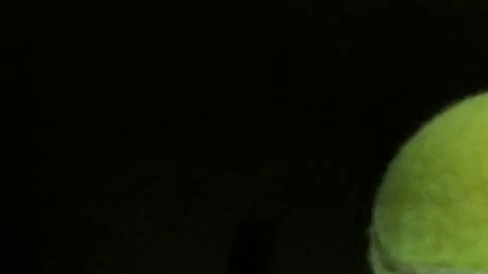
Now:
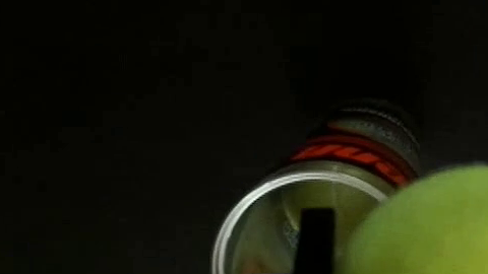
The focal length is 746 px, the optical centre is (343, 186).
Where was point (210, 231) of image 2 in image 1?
out of view
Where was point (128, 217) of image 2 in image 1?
out of view
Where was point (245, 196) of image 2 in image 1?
moved
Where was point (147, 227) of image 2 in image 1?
out of view
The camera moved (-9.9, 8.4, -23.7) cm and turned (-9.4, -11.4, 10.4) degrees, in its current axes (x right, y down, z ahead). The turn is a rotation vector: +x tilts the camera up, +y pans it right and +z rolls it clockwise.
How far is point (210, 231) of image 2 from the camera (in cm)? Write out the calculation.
Match in image 1: out of view, so can't triangulate
Depth by eye ≈ 49.7 cm
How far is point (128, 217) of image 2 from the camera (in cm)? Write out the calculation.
Match in image 1: out of view, so can't triangulate
Depth by eye ≈ 50.2 cm
